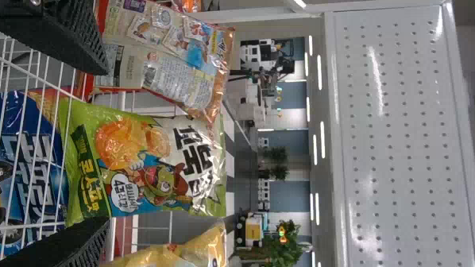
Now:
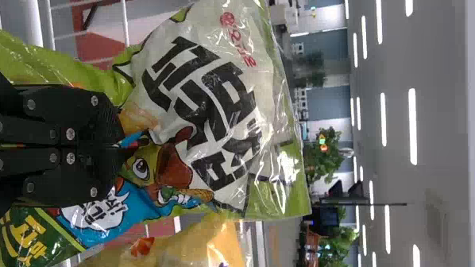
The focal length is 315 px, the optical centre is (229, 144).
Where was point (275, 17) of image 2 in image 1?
[245, 113]
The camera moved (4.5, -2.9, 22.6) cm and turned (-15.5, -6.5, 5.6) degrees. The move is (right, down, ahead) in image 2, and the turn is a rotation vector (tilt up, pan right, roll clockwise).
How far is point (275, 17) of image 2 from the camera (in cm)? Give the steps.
Match in image 1: (245, 113)
Lens distortion: small
Corrected for the turn = (245, 113) rotated by (15.5, 6.5, -5.6) degrees = (276, 18)
Disparity in x = 276 - 275 = 1 px, too small to triangulate
Depth ≈ 658.7 cm
